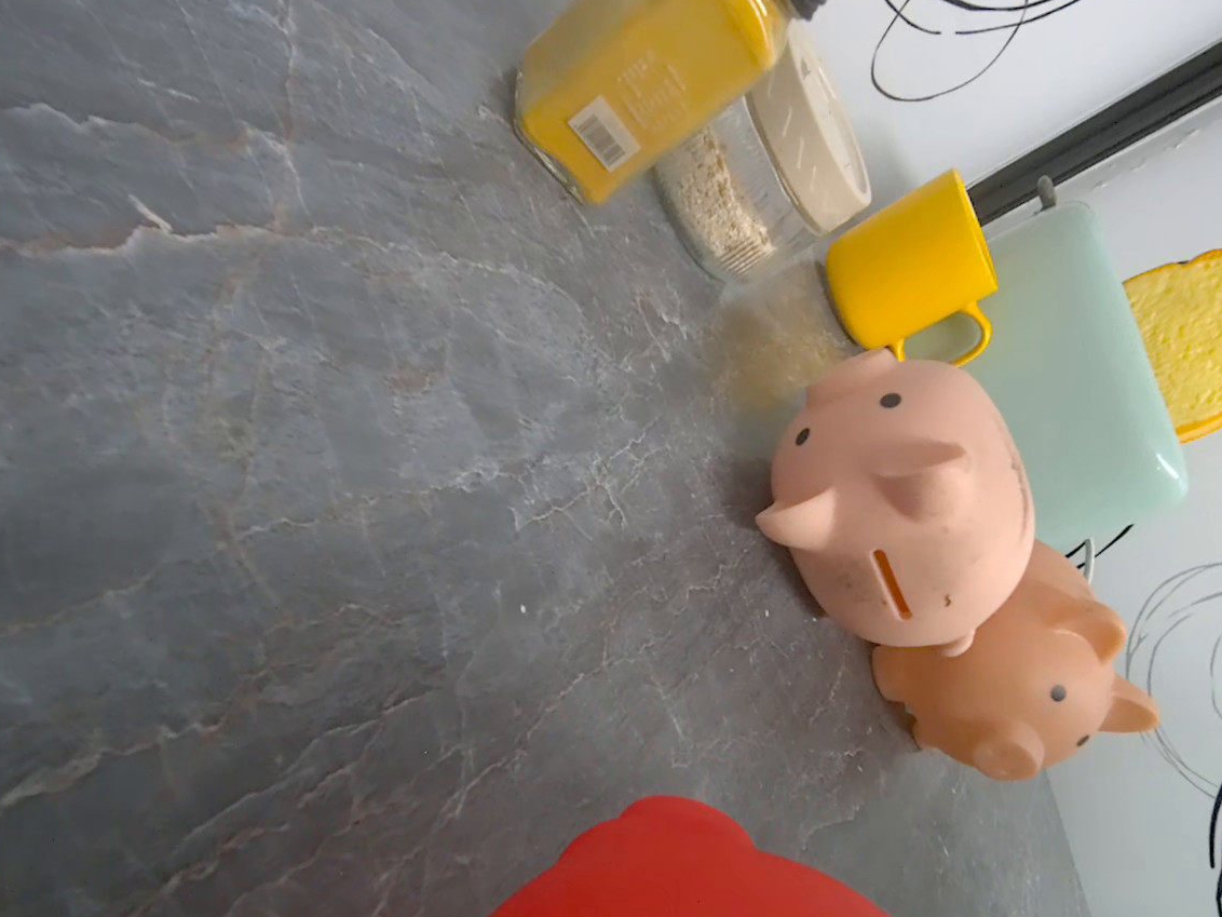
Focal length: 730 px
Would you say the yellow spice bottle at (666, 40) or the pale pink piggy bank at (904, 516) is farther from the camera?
The pale pink piggy bank
